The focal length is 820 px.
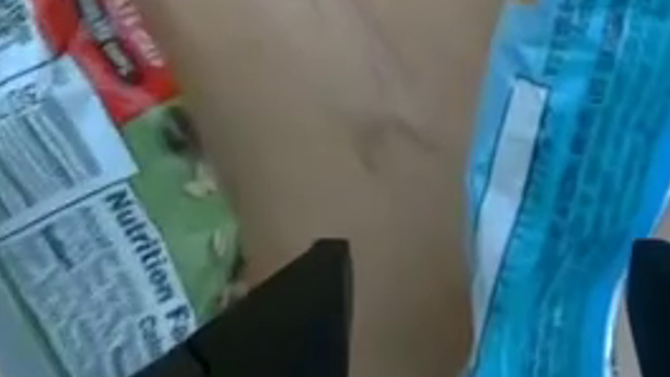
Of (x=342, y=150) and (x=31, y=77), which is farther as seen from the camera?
(x=342, y=150)

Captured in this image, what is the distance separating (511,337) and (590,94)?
3.5 cm

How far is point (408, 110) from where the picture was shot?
0.129 meters

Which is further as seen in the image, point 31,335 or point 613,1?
point 31,335

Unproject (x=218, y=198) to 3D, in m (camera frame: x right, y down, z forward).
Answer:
(-0.017, 0.001, 0.125)

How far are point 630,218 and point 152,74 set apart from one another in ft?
0.229

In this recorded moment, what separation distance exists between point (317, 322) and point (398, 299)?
0.059 metres

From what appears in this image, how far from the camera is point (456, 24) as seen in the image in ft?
0.406

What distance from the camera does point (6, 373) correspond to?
12.0cm

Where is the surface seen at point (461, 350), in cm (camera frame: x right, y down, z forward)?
(2.2, 2.8, 14.2)

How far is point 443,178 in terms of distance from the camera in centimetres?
13.2

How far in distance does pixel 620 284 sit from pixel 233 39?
0.067m

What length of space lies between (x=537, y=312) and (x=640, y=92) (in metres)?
0.033

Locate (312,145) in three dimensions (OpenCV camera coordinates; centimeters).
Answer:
(-0.3, -0.7, 13.1)

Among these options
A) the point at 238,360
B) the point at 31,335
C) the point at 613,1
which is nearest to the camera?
the point at 238,360

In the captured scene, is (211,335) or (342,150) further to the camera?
(342,150)

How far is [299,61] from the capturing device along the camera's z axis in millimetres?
127

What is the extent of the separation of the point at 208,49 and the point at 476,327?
0.058 metres

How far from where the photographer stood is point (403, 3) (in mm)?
123

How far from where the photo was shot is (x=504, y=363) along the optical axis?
0.369 ft

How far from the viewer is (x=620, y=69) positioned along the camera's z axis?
0.323 ft

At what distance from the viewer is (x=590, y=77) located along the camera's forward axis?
99mm

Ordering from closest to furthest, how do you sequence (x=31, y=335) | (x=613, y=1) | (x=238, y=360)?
(x=238, y=360), (x=613, y=1), (x=31, y=335)
